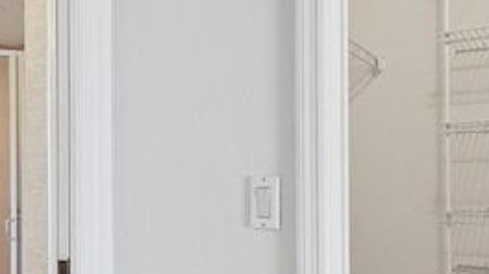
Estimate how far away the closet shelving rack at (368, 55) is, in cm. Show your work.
Opposite edges: (347, 44), (383, 69)
Physical size ≈ 21.1 cm
Apparent size = √((383 − 347)² + (69 − 44)²) = 44 px
Focal length ≈ 570 px
Depth = focal length × physical size ÷ apparent size = 570 × 21.1 ÷ 44 = 273.3 cm
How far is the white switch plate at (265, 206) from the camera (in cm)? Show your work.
Opposite edges: (265, 175), (266, 230)
Physical size ≈ 11.9 cm
Apparent size = √((266 − 265)² + (230 − 175)²) = 55 px
Depth = focal length × physical size ÷ apparent size = 570 × 11.9 ÷ 55 = 123.3 cm
